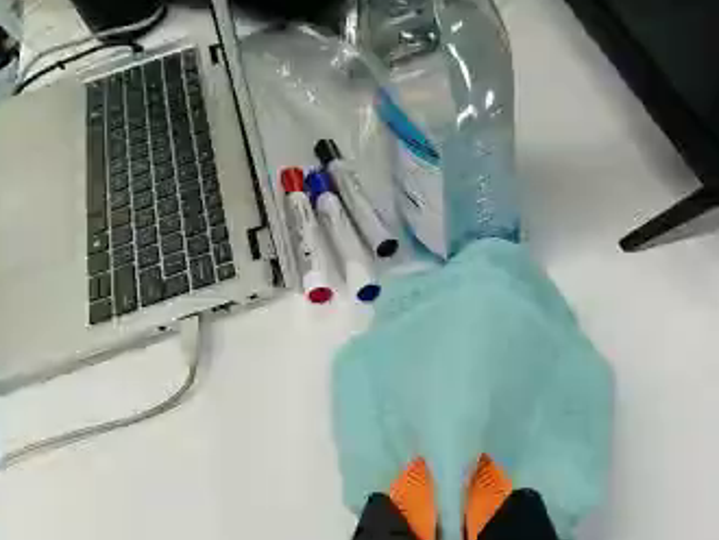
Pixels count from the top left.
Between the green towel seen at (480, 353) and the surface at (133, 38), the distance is 556 mm.
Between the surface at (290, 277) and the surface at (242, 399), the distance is 84 mm.
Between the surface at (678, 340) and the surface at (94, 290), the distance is 381 mm.
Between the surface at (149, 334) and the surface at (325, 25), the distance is 312 mm.
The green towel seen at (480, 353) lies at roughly 172 mm from the camera.
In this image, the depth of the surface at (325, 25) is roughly 515 mm.
